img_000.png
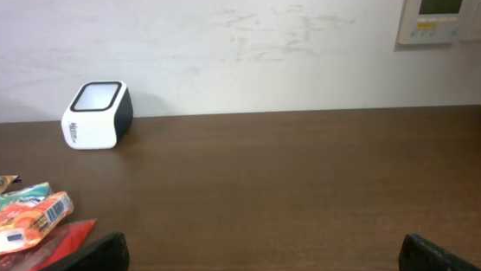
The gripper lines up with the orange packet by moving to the left.
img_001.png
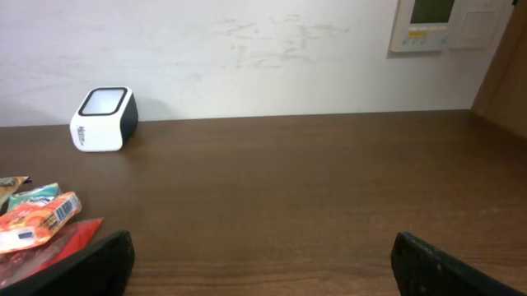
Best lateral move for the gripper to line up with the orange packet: left.
